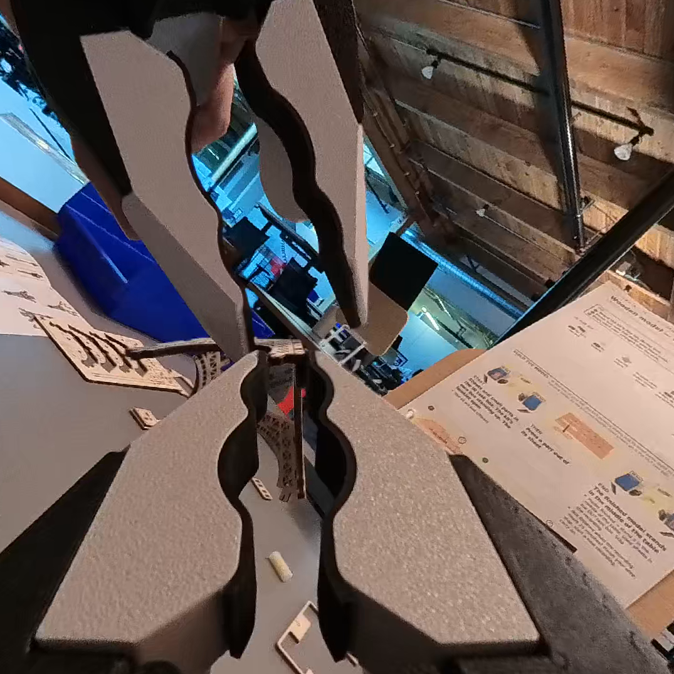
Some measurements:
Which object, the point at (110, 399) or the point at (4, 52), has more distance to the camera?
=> the point at (4, 52)
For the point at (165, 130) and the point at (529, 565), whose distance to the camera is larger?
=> the point at (165, 130)
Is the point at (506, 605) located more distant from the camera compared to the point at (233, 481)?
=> no
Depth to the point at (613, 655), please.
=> 6.1 cm
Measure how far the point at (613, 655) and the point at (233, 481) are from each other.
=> 6.4 cm
